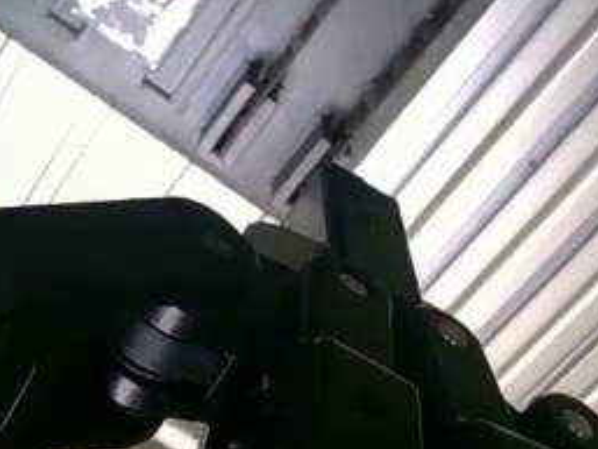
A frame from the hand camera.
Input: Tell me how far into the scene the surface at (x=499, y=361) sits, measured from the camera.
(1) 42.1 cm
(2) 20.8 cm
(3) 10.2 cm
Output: 1
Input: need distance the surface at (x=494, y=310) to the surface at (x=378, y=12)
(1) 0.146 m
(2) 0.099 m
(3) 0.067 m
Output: 1
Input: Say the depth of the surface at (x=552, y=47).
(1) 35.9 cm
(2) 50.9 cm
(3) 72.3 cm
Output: 1
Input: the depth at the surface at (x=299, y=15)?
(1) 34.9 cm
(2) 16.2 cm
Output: 1
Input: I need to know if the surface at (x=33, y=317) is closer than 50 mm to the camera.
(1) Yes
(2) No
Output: 2
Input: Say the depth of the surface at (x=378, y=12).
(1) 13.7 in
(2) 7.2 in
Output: 1
